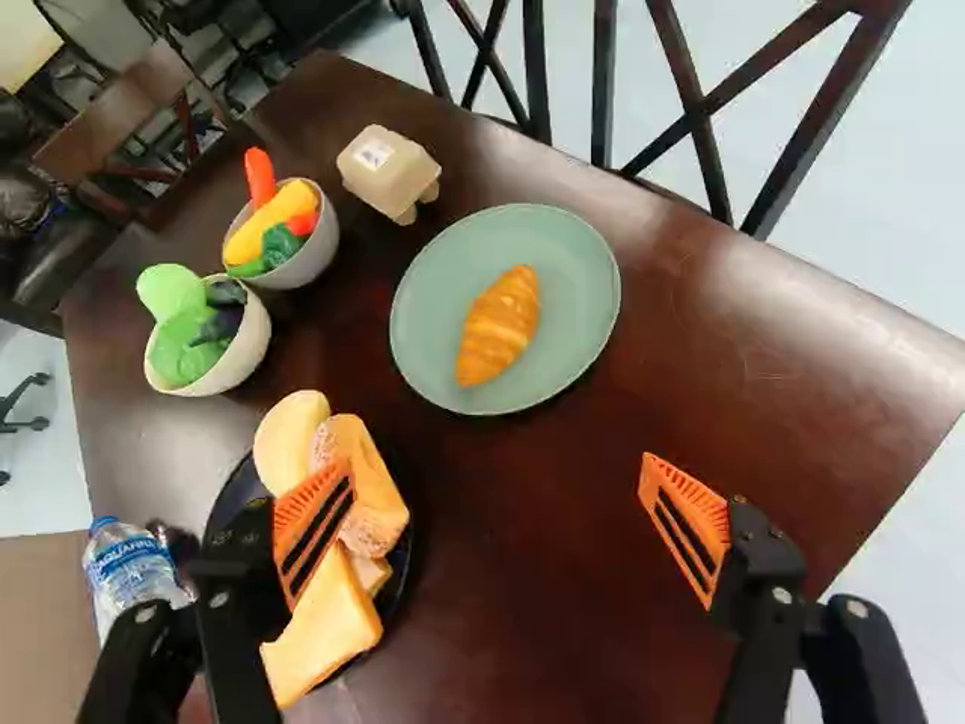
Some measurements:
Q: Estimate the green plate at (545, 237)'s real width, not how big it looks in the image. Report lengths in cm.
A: 25.6 centimeters
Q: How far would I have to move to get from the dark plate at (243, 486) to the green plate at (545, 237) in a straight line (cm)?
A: 44.6 centimeters
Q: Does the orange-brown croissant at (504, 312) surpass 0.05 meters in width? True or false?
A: true
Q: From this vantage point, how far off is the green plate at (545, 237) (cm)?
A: 40.9 centimeters
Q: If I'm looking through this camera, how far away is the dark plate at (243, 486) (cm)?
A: 40.5 centimeters
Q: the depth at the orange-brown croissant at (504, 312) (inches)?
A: 13.6 inches
